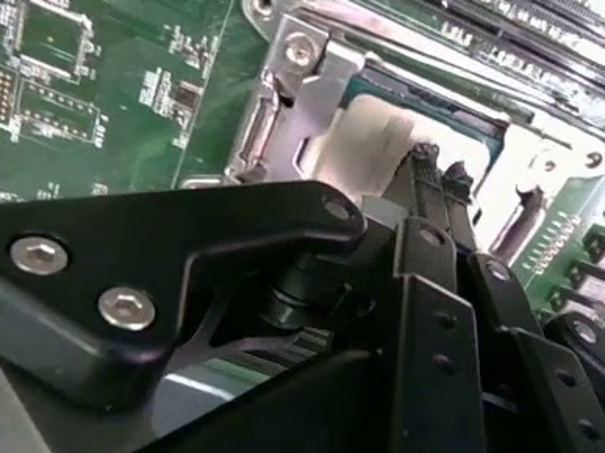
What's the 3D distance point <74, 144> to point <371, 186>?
81 millimeters.
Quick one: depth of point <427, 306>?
91 millimeters.
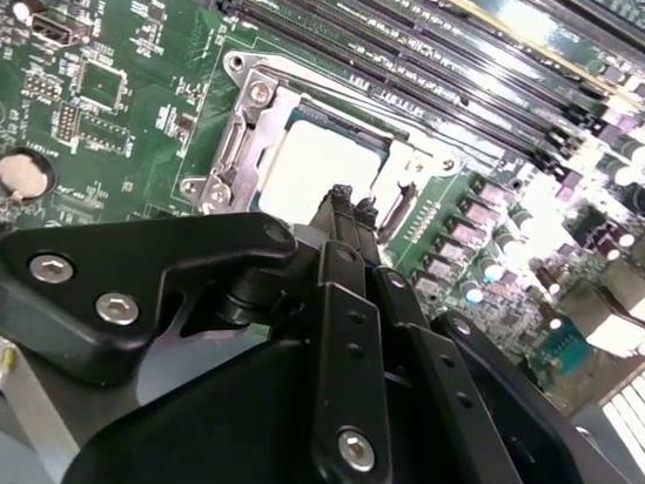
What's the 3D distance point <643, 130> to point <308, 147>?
135 millimeters.
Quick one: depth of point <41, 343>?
66 millimeters.
